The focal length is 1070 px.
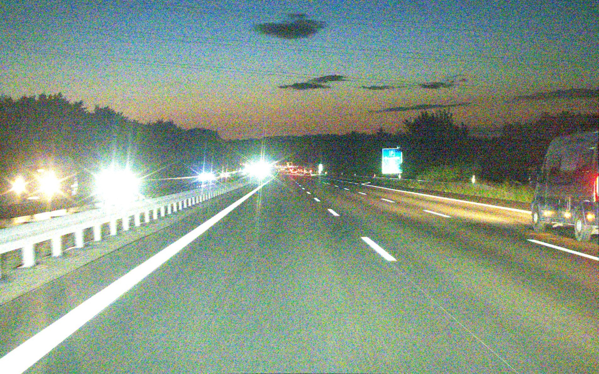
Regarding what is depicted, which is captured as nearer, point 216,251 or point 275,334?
point 275,334

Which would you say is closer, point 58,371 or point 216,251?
point 58,371

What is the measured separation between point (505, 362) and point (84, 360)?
132 inches

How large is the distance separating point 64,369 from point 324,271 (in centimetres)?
833

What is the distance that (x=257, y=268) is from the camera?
16292 mm

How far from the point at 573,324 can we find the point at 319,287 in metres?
3.97

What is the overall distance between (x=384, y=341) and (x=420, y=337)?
0.39 meters

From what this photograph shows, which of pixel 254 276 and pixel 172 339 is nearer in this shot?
pixel 172 339

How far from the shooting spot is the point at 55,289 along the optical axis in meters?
13.3

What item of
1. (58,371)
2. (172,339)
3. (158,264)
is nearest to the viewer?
(58,371)

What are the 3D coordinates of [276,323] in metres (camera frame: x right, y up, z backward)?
(-0.21, -1.38, -10.59)

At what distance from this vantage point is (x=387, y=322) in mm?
10778

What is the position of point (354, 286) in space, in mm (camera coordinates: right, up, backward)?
(742, -1337, -13963)

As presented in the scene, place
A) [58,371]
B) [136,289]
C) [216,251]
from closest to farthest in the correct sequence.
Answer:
1. [58,371]
2. [136,289]
3. [216,251]

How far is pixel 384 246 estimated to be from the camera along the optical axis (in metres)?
21.3

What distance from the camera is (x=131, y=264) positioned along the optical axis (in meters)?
16.7

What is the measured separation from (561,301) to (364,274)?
358cm

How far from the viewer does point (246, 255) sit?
18810mm

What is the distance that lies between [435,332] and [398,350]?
111 centimetres

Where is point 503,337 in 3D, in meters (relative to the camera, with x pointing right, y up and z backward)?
(1.91, -1.42, -9.89)

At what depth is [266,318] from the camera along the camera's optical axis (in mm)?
10932

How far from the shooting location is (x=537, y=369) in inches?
330

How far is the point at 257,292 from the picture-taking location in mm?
13219
